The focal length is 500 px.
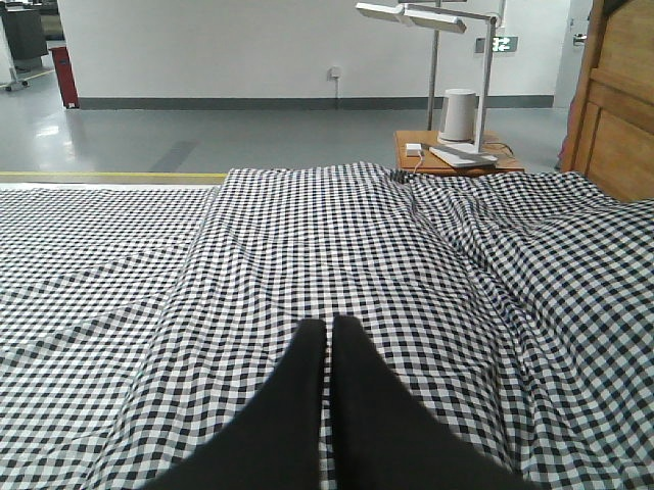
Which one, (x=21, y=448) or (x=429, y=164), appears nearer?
(x=21, y=448)

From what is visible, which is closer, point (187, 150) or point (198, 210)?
point (198, 210)

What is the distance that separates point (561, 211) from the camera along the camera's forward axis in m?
1.209

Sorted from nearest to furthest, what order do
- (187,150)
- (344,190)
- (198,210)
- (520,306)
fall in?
(520,306), (344,190), (198,210), (187,150)

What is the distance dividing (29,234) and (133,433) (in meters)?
0.861

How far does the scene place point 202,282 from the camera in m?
0.881

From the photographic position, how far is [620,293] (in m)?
0.702

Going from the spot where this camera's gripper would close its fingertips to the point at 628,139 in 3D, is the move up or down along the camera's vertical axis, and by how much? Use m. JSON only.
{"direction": "up", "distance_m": 0.242}

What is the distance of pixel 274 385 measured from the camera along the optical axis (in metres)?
0.085

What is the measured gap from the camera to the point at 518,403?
2.169 feet

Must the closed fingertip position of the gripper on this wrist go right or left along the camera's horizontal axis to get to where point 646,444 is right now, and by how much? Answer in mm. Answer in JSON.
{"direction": "right", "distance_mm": 349}

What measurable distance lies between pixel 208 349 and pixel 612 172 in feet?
3.571

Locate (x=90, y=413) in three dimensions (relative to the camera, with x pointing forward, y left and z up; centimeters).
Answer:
(71.3, 33.3, -26.0)

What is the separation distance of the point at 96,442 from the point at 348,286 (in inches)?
16.51

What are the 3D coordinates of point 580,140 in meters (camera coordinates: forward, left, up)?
(1.427, -0.710, 0.251)

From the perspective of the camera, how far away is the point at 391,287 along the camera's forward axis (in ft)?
2.694

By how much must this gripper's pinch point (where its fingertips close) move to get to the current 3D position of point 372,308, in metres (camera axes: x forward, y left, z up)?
(0.642, -0.067, -0.090)

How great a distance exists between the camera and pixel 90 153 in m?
3.629

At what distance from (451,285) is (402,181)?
0.588 m

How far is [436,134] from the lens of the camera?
1.991 m

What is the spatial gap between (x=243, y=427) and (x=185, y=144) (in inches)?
153.09

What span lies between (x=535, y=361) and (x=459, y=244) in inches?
14.56

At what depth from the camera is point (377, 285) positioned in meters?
0.830

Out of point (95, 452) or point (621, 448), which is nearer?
point (621, 448)

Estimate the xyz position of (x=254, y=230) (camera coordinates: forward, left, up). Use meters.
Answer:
(1.079, 0.156, -0.002)

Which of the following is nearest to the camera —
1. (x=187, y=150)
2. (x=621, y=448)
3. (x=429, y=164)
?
(x=621, y=448)

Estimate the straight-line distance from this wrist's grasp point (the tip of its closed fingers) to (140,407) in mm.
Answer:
570
